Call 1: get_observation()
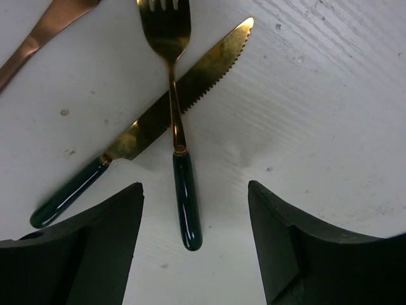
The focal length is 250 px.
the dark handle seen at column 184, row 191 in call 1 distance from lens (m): 0.161
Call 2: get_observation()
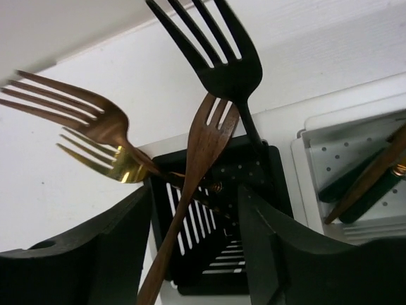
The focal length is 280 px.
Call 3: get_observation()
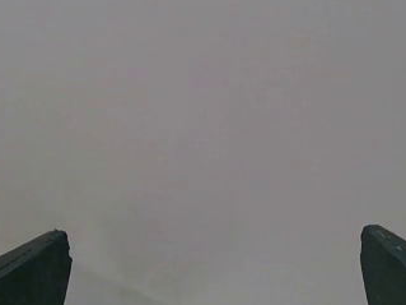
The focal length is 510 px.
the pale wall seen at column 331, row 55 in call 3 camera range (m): 0.263
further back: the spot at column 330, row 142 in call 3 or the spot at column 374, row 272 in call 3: spot at column 330, row 142 in call 3
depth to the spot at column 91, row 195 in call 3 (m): 0.499
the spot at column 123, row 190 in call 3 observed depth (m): 0.455
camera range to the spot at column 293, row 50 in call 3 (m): 0.277
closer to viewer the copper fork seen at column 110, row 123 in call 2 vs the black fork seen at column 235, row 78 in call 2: black fork
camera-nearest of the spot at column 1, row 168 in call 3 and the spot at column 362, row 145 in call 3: spot at column 362, row 145 in call 3
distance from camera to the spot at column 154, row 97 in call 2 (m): 0.323
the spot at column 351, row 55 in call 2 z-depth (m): 0.247
